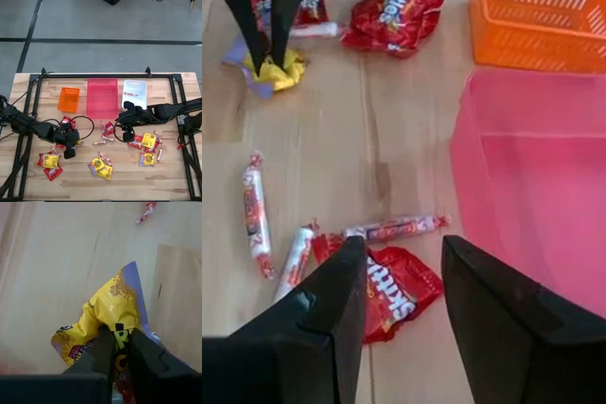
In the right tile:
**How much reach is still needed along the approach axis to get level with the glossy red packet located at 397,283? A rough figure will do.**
12 centimeters

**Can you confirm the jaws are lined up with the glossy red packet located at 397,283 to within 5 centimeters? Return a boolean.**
false

